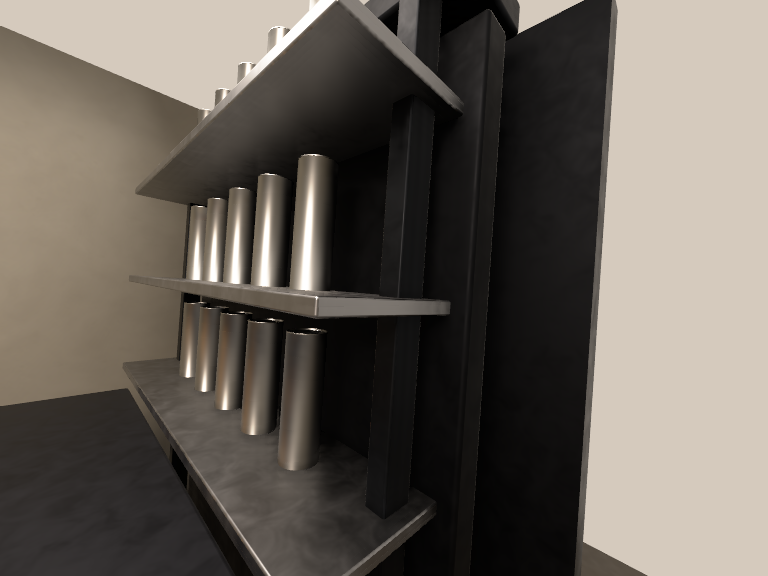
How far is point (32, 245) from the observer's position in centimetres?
129.6

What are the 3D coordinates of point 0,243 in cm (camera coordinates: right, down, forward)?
(-153.4, -17.8, 123.4)

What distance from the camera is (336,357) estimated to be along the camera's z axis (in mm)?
809

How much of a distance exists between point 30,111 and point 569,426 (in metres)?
2.193

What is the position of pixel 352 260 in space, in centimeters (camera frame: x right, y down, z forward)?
(-8.0, -7.0, 78.5)

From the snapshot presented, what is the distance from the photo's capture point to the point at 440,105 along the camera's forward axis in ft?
1.832

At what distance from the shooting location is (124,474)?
28.26 inches

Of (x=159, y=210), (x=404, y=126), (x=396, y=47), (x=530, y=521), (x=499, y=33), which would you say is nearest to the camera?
(x=396, y=47)

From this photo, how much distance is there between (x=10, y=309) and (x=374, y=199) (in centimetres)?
161.9

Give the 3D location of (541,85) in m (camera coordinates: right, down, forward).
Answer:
(0.353, -0.454, 0.692)

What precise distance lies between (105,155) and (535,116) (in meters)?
1.825

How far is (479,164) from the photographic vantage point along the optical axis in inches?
22.13

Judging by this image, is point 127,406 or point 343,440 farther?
point 127,406

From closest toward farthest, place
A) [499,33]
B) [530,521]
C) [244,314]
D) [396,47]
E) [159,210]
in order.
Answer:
1. [396,47]
2. [499,33]
3. [530,521]
4. [244,314]
5. [159,210]

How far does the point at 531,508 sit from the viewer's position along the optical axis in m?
0.662

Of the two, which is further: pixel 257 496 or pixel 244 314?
pixel 244 314

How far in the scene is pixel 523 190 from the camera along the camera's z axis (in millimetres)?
707

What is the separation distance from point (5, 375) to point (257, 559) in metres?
1.594

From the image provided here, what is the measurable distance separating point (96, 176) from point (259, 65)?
4.777ft

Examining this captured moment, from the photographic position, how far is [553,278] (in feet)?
2.150

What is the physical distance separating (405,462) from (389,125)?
65.9 centimetres

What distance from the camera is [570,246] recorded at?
63.6 cm

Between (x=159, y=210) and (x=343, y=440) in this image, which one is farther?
(x=159, y=210)
